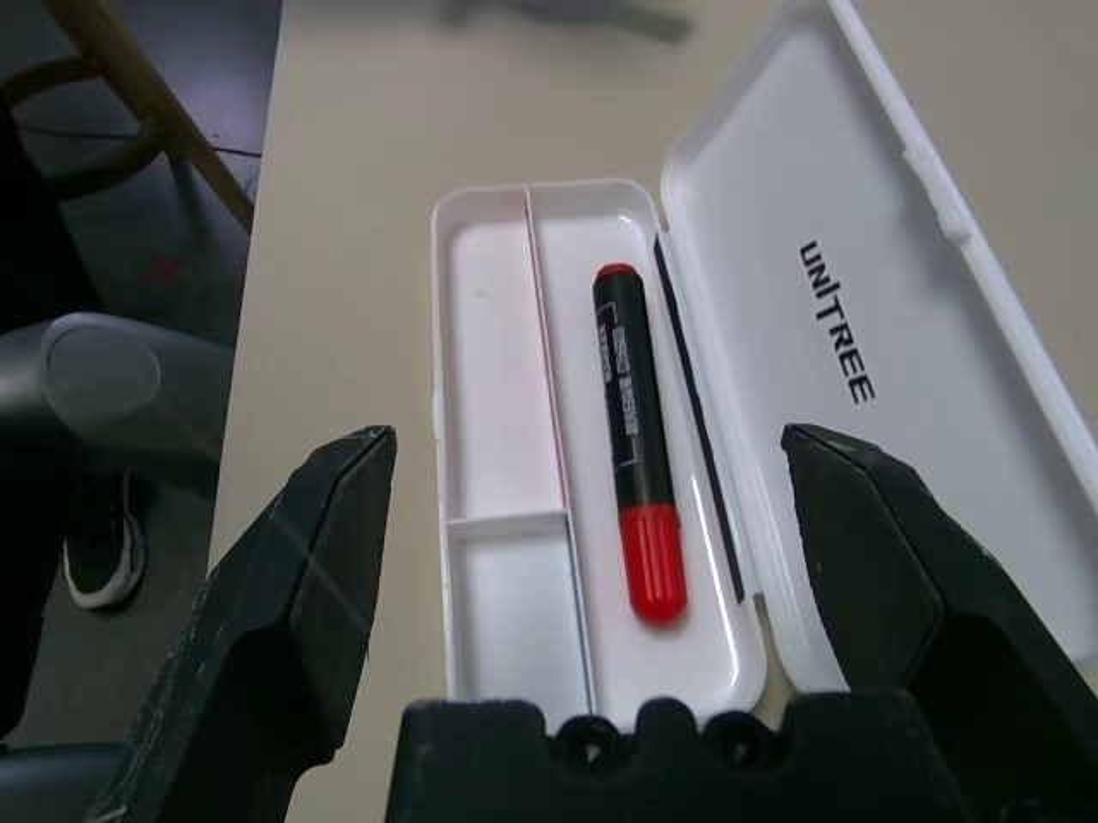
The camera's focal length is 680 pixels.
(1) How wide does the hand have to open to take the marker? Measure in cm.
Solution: 1.6 centimetres
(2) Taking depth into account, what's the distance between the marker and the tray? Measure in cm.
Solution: 6.8 centimetres
